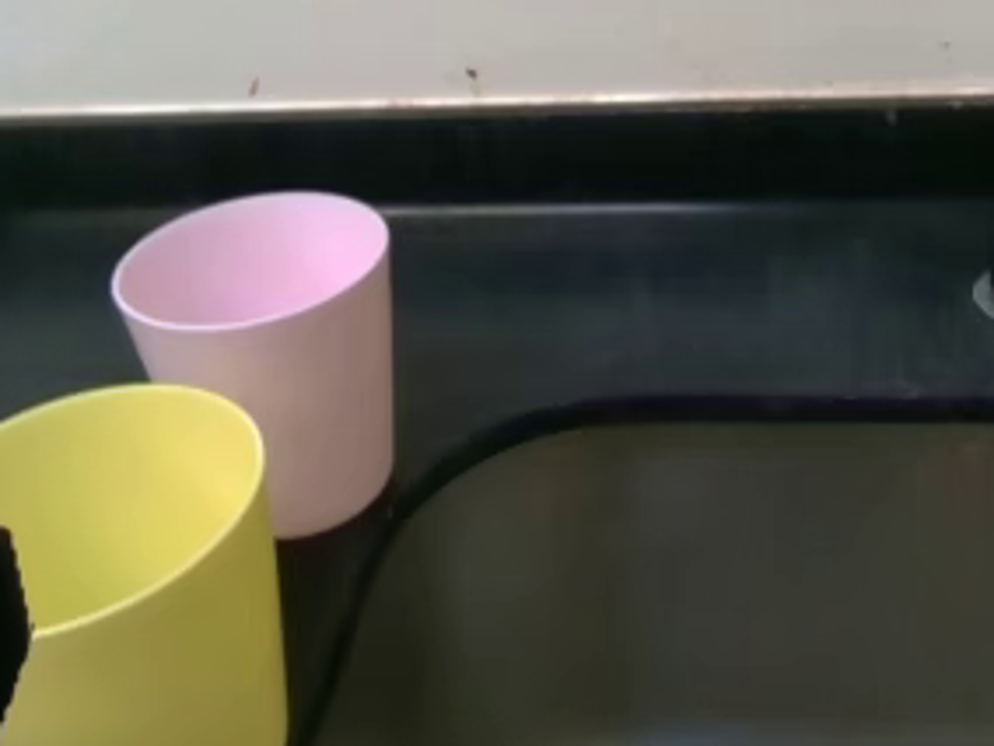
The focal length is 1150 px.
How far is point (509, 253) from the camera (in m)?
0.470
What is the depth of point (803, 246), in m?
0.458
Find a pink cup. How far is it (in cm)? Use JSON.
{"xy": [250, 285], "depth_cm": 34.9}
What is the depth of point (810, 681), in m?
0.348
